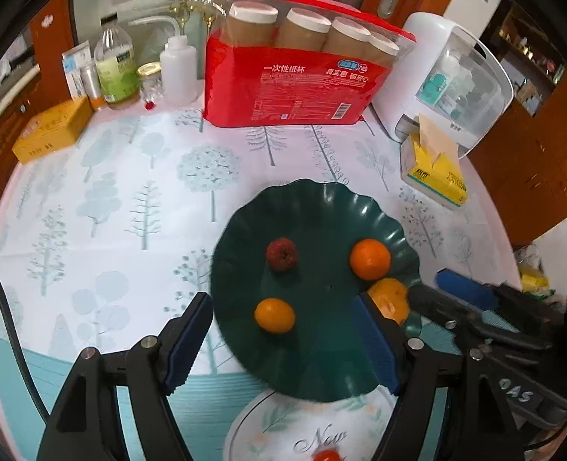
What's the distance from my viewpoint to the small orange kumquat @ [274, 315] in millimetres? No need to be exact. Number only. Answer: 185
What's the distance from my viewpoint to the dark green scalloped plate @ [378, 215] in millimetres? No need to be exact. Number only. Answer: 271
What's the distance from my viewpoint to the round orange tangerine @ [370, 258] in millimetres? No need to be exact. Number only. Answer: 223
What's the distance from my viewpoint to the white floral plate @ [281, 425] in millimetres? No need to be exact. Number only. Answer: 163
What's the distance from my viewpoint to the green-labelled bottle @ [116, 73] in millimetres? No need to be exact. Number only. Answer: 238
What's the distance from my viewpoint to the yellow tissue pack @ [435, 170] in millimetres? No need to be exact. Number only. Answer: 307
